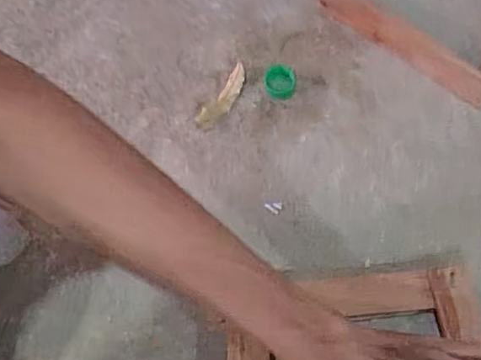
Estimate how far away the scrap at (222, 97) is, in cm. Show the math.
Opposite edges: (244, 67), (198, 126)
Physical span ≈ 7.8 cm
Span in the image = sqrt((244 - 198)^2 + (126 - 67)^2) = 75 px
Focal length ≈ 530 px
Depth = focal length * physical span / span in the image = 530 * 7.8 / 75 = 55.1 cm
